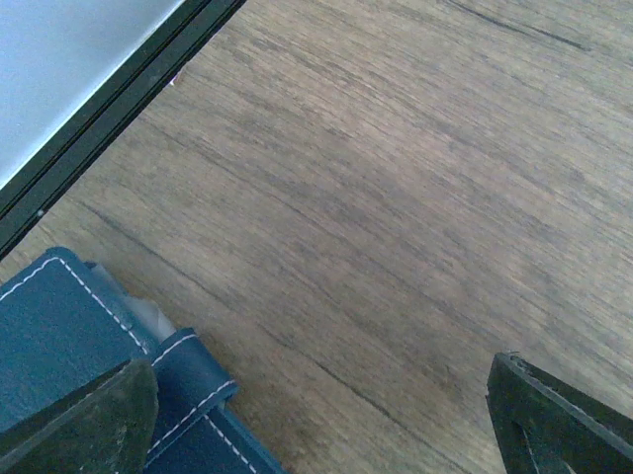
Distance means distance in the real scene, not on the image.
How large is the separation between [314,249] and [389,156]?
4.1 centimetres

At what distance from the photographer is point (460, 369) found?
11.3cm

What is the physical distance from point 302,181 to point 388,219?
3.1 centimetres

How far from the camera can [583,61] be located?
13.7 cm

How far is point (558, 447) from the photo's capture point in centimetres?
6.9

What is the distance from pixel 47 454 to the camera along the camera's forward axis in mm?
59

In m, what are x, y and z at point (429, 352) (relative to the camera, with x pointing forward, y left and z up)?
(0.115, -0.032, -0.033)

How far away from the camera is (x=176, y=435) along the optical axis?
94 millimetres

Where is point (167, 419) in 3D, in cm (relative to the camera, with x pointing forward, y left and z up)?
(9.5, 3.8, -4.4)

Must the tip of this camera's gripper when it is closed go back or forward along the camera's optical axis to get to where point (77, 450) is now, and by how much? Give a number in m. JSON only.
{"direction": "back", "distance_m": 0.029}

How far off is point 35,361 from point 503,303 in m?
0.131

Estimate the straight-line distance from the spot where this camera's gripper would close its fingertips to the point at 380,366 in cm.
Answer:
2.6

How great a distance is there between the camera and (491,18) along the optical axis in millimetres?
143

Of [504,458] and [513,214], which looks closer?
[504,458]

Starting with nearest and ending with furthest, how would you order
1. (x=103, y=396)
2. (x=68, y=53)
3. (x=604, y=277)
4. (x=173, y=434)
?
(x=103, y=396), (x=173, y=434), (x=604, y=277), (x=68, y=53)

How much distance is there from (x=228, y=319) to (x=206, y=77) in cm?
8.7

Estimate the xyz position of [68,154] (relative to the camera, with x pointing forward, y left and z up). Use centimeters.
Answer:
(14.5, 9.6, 3.3)

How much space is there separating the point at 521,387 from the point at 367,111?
9.7cm

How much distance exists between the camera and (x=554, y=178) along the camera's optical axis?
127 millimetres

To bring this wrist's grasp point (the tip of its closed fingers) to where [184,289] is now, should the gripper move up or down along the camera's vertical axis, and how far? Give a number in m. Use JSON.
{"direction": "up", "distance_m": 0.019}

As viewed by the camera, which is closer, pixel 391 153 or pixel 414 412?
pixel 414 412

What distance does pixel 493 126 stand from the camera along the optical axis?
0.132 meters

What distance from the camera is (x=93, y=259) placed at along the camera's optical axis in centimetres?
12.4

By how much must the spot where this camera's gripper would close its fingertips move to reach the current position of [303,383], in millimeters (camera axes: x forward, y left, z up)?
(18, 6, -7)

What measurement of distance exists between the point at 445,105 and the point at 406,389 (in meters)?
0.095

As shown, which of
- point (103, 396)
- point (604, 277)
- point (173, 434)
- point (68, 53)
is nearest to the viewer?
point (103, 396)

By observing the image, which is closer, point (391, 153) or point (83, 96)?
point (391, 153)
